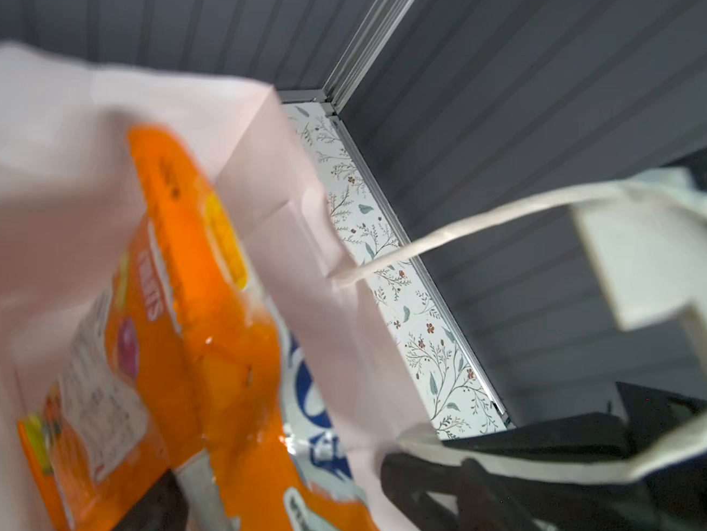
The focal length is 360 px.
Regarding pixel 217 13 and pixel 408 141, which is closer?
pixel 217 13

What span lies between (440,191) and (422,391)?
31.4cm

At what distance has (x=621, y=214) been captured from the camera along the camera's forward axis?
7.9cm

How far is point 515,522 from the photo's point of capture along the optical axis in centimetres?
7.4

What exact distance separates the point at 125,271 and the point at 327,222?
6.6 centimetres

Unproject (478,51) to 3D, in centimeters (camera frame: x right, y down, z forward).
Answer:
(17.5, -28.5, 54.3)

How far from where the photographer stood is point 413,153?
657mm

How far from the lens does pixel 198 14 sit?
0.434m

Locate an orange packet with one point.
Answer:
(229,377)

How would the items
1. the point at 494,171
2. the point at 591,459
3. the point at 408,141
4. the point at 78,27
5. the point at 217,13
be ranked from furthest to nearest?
the point at 408,141
the point at 494,171
the point at 217,13
the point at 78,27
the point at 591,459

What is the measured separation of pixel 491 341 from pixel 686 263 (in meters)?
0.632

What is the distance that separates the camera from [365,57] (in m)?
0.653

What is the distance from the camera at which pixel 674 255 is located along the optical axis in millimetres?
74

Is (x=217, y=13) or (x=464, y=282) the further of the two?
(x=464, y=282)

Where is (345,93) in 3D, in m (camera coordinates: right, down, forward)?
(-0.019, -0.307, 0.703)

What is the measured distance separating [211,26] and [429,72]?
334 mm

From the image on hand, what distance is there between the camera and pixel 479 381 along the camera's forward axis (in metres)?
0.614

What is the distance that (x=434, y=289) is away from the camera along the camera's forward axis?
2.167 feet
